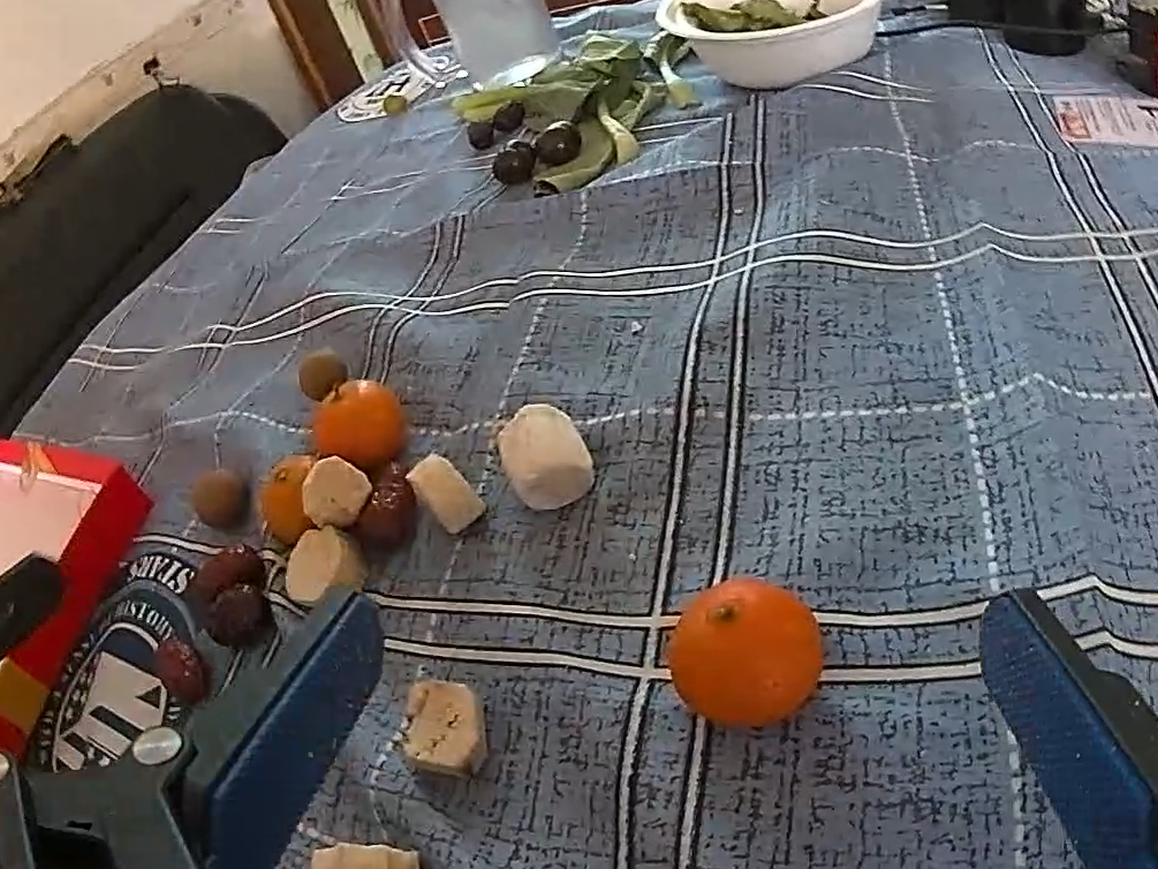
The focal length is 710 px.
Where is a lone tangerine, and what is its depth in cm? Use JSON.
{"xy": [746, 666], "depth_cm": 13.7}
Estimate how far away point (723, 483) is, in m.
0.20
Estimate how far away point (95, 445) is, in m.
0.32
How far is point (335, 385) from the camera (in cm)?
27.7
